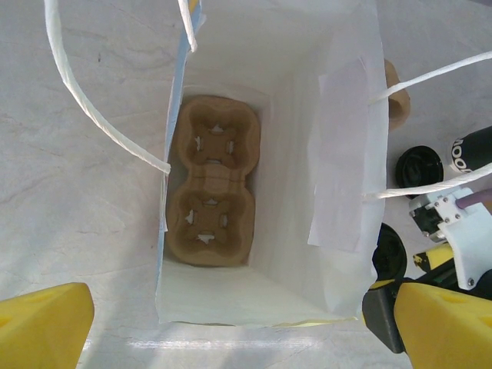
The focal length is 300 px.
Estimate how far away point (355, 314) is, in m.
0.178
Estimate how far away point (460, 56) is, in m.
0.556
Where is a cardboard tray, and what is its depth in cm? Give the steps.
Location: (211, 188)
Opposite edges: (207, 266), (219, 97)
Span in pixels = √((219 − 207)² + (266 − 97)²) = 169 px
Actual span ≈ 21.5 cm
Depth = focal length × actual span / span in pixels = 300 × 21.5 / 169 = 38.2 cm
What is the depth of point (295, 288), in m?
0.245
